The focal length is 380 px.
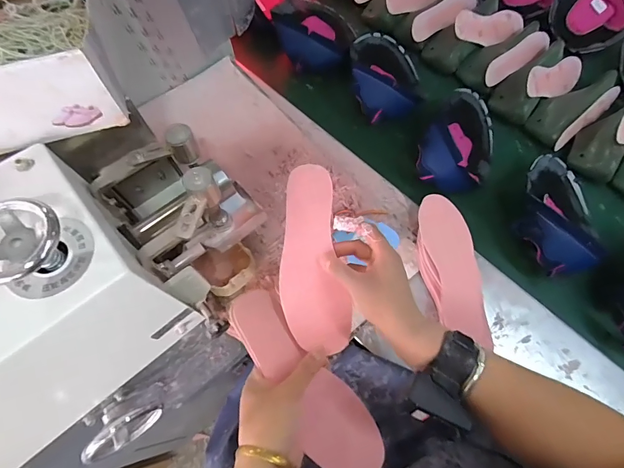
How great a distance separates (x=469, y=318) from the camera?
54.0 centimetres

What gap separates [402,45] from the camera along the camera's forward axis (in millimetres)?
826

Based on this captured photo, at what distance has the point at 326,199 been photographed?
46.0 centimetres

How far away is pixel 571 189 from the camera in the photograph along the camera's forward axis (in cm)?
67.7

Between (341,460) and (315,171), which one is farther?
(315,171)

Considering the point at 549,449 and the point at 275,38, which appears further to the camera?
the point at 275,38

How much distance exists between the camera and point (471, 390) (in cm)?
35.8

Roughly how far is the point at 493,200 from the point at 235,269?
0.472m

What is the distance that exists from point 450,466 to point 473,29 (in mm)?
818

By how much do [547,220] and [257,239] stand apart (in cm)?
46.1

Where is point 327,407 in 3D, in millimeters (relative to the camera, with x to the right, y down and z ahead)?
(18, 184, 407)

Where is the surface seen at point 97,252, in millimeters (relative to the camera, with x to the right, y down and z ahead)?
(-179, 15, 333)

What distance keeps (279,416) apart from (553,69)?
0.820 m

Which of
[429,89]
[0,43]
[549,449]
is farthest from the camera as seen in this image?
[429,89]

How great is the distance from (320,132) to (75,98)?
44.1 cm

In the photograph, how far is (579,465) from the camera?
0.309m

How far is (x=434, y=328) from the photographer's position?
374 millimetres

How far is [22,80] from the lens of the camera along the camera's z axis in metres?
0.331

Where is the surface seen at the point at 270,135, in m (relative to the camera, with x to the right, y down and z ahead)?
(-0.074, -0.181, 0.691)

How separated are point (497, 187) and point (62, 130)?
0.653m

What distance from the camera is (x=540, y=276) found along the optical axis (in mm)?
613

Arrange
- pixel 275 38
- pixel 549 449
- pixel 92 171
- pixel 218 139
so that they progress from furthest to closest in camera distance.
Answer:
pixel 275 38 → pixel 218 139 → pixel 92 171 → pixel 549 449

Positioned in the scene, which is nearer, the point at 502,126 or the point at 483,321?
the point at 483,321
